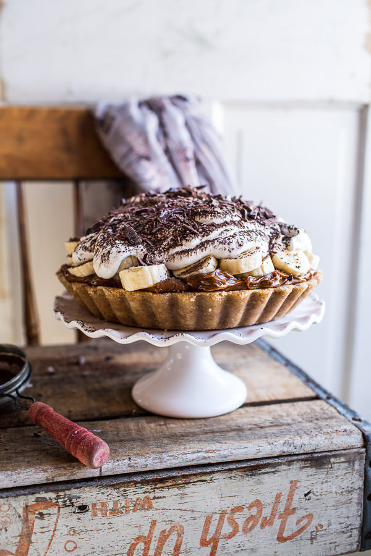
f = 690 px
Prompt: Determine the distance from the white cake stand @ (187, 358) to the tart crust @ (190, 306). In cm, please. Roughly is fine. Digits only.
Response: 13

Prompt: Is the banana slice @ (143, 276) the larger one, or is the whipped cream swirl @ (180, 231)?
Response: whipped cream swirl

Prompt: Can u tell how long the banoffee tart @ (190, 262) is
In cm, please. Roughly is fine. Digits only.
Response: 23

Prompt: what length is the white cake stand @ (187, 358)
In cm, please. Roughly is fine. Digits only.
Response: 26

